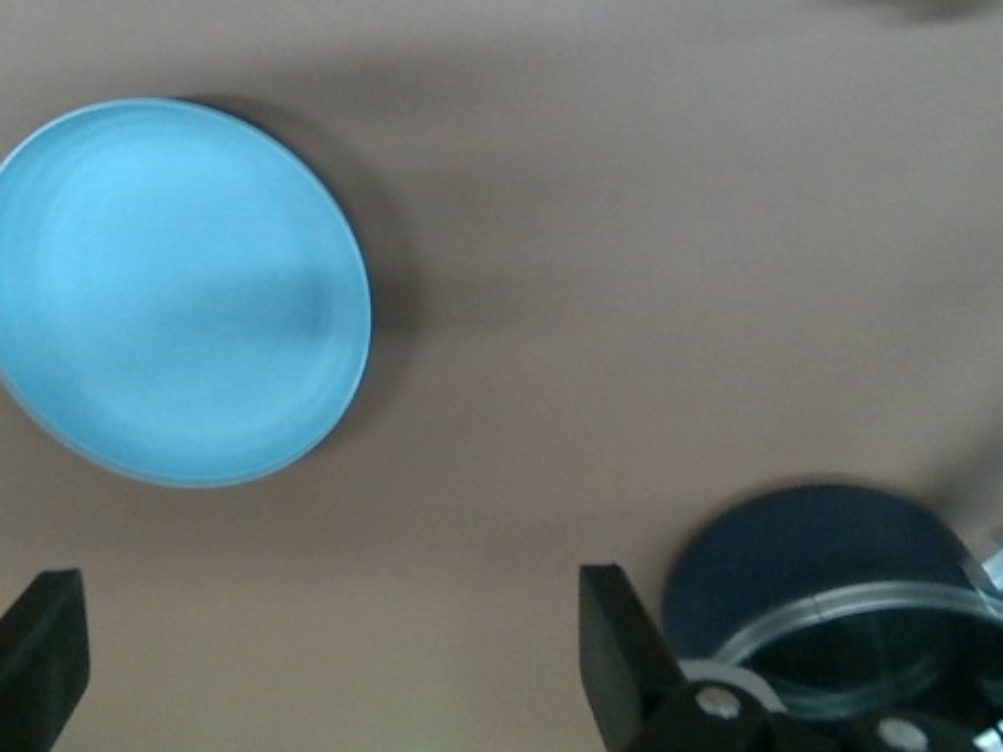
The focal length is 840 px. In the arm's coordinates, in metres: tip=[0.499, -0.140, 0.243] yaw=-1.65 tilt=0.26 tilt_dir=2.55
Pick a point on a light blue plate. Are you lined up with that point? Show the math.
Light blue plate: pixel (165, 274)
Going straight down, the gripper lands at: (432, 217)
Gap right in the picture ~ -0.135 m
Gap up in the picture ~ -0.033 m
Picture right, in the arm's axes = (cos(yaw), sin(yaw)) = (cos(-1.65), sin(-1.65)) = (-0.079, -0.997)
Picture up, in the arm's axes = (-sin(yaw), cos(yaw)) = (0.997, -0.079)
Move = gap right * picture right + gap up * picture up = -0.135 * (-0.079, -0.997) + (-0.033) * (0.997, -0.079) = (-0.022, 0.137) m
Goal = tip + move = (0.499, -0.140) + (-0.022, 0.137) = (0.477, -0.003) m
Length of the move = sqrt((-0.022)**2 + 0.137**2) = 0.139 m
Lined up (within 0.02 m)? 0.139 >= 0.02, so no
